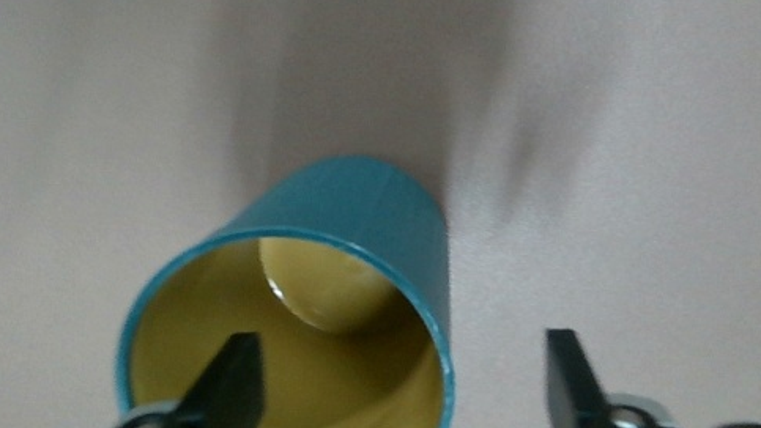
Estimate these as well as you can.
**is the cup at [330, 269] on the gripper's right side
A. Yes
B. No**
B

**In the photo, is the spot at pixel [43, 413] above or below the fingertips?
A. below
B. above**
A

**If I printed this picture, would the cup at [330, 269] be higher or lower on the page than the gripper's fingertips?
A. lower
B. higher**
B

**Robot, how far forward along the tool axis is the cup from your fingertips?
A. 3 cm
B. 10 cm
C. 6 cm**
C

